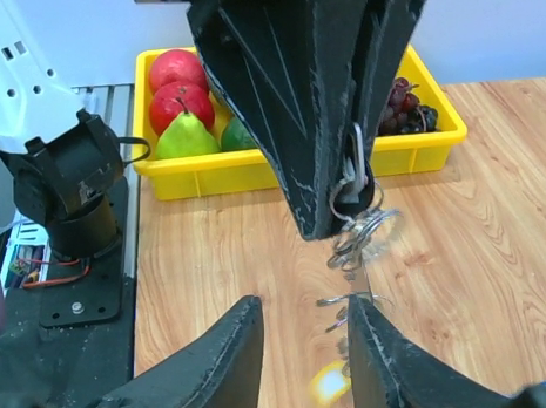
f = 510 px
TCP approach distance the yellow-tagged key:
10.6 cm.
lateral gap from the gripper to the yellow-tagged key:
2.3 cm right.
